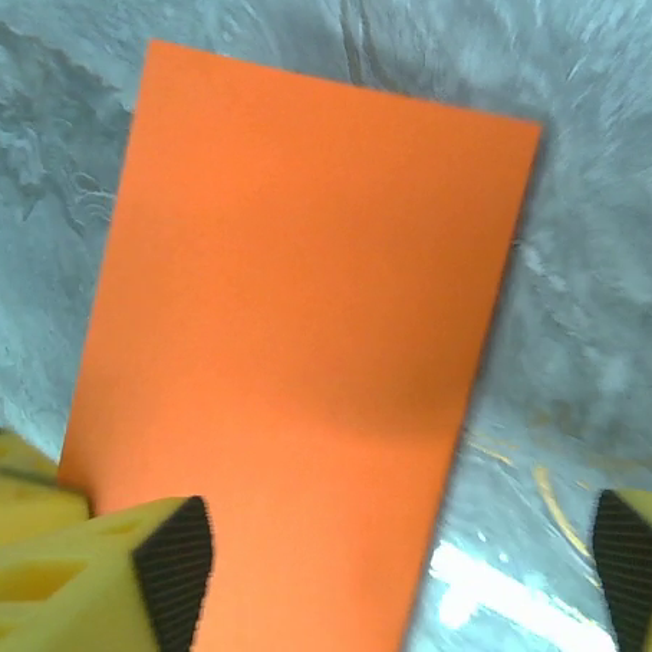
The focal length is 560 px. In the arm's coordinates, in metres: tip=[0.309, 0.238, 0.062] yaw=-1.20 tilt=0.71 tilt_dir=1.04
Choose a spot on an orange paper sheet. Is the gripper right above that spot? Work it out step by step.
Orange paper sheet: at (312, 229)
Spot straight below the gripper: (491, 470)
Offset right in the picture: about -0.035 m
Offset up in the picture: about 0.059 m
Picture right, in the arm's axes = (cos(yaw), sin(yaw)) = (cos(-1.20), sin(-1.20)) = (0.362, -0.932)
Picture up, in the arm's axes = (-sin(yaw), cos(yaw)) = (0.932, 0.362)
Move = offset right * picture right + offset up * picture up = -0.035 * (0.362, -0.932) + 0.059 * (0.932, 0.362) = (0.042, 0.054) m
Goal = tip + move = (0.309, 0.238) + (0.042, 0.054) = (0.351, 0.292) m
Distance to move = sqrt(0.042^2 + 0.054^2) = 0.068 m
Lined up (within 0.02 m)? 0.068 >= 0.02, so no
